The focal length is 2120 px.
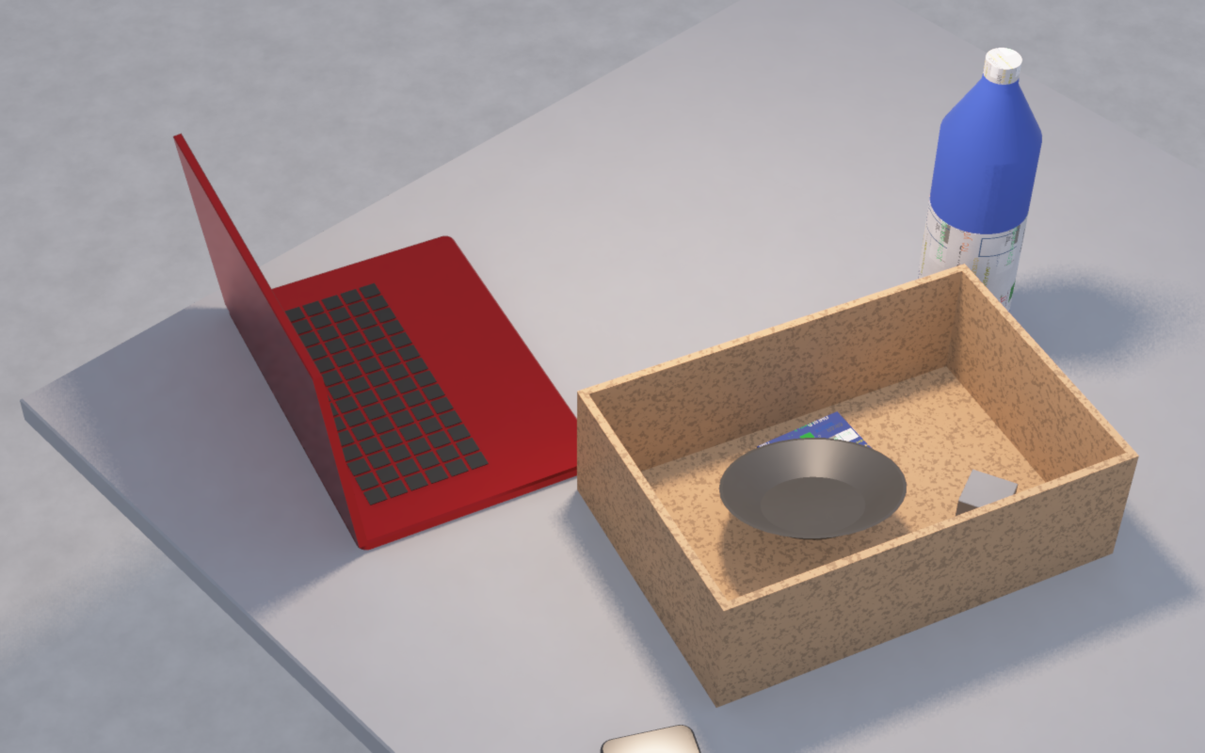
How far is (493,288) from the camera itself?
6.664 feet

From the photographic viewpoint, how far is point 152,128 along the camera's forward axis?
330.0 centimetres

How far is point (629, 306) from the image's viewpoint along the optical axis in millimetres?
2015

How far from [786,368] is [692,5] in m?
1.809

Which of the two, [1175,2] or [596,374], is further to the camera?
[1175,2]

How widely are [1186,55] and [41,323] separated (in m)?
1.865

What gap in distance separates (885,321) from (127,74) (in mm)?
1883

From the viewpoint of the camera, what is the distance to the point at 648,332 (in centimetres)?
198.9

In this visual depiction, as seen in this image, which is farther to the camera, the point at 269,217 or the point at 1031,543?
the point at 269,217

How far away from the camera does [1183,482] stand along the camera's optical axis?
1.857 metres

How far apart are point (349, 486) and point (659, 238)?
19.61 inches

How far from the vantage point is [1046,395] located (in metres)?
1.805

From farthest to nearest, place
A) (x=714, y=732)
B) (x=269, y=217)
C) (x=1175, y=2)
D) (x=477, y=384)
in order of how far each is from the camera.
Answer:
1. (x=1175, y=2)
2. (x=269, y=217)
3. (x=477, y=384)
4. (x=714, y=732)

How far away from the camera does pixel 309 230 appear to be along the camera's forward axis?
3128 millimetres

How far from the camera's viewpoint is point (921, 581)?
169.0 centimetres

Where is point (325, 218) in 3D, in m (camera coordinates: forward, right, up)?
(3.147, -0.412, 0.234)

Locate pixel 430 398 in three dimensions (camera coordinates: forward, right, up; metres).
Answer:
(1.905, -0.154, -0.020)
